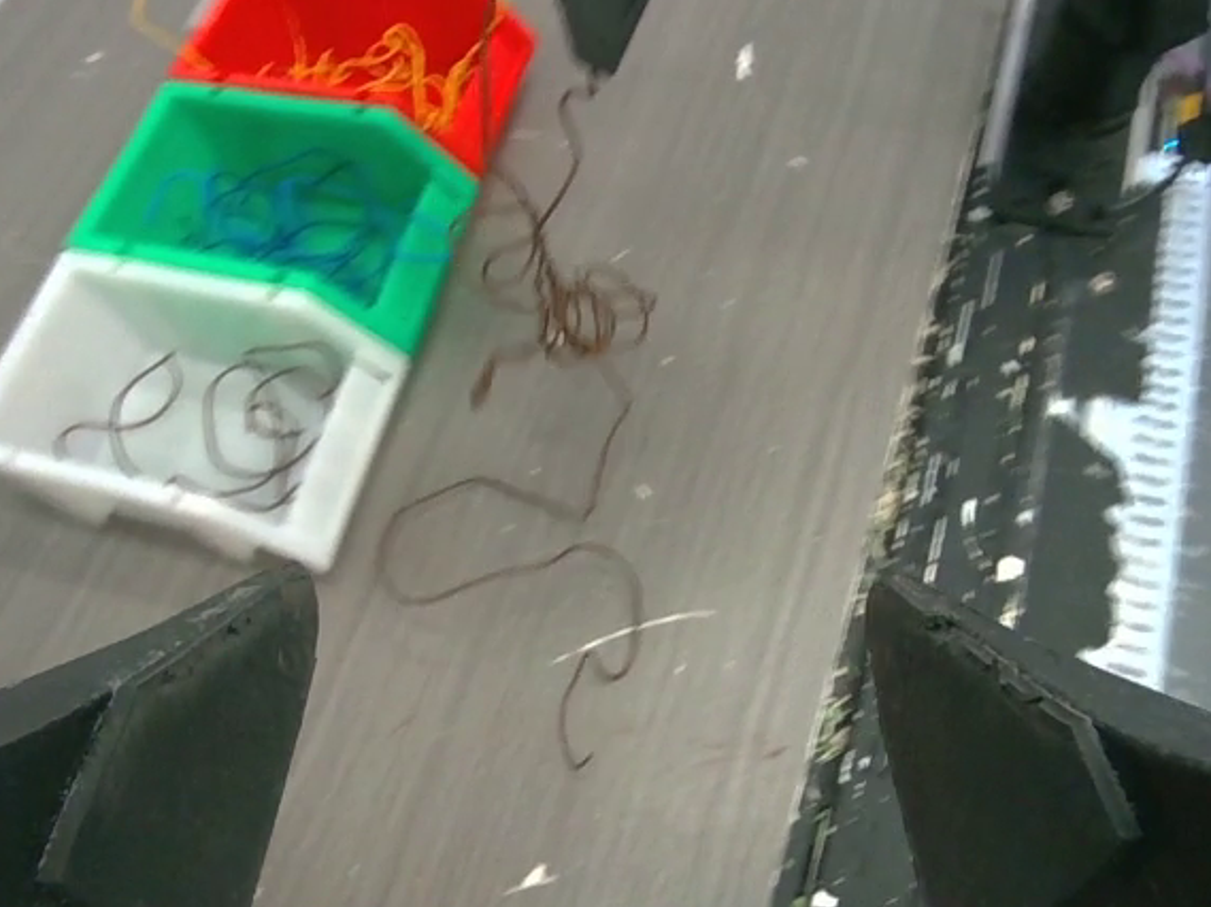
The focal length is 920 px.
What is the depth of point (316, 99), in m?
0.50
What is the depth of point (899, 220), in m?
0.53
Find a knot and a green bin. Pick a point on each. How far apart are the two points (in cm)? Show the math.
Knot: at (562, 311), depth: about 52.4 cm
Green bin: at (137, 184), depth: about 49.8 cm
Difference across the image: about 24.0 cm
Depth difference = 52.4 - 49.8 = 2.6 cm
Total distance = sqrt(difference across the image^2 + depth difference^2) = sqrt(24.0^2 + 2.6^2) = 24.1 cm
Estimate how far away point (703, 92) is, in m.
0.59
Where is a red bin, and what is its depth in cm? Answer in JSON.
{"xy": [499, 35], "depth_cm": 55.9}
